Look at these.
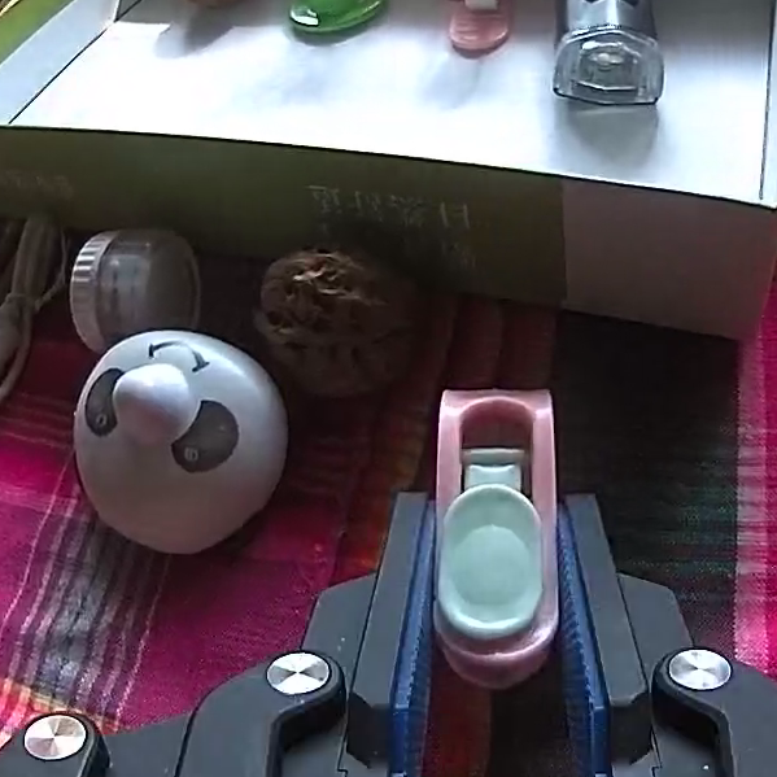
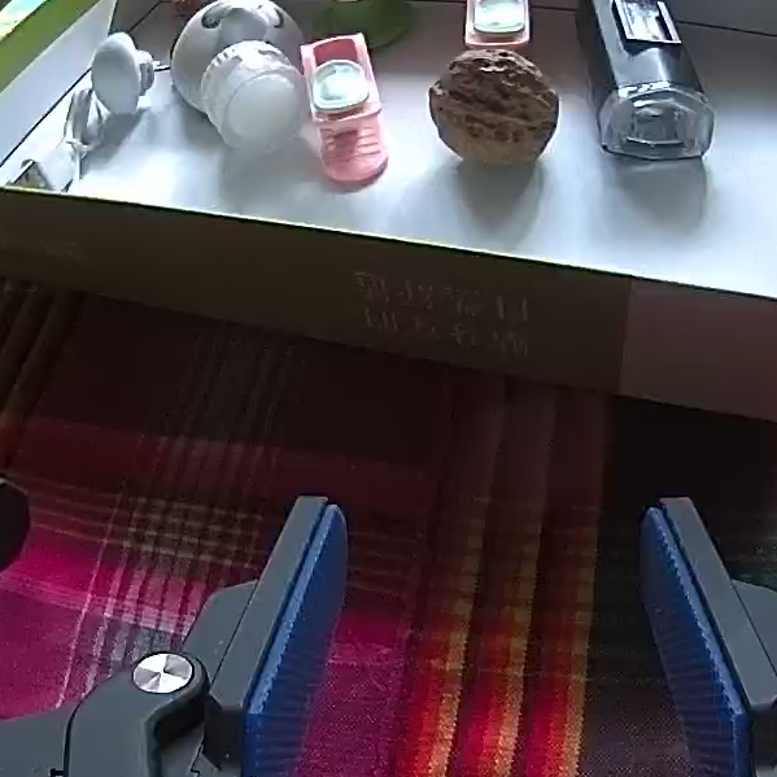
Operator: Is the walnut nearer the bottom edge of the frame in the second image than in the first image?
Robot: No.
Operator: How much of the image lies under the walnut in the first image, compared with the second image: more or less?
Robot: Less.
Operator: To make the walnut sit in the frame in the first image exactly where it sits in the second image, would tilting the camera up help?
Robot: No.
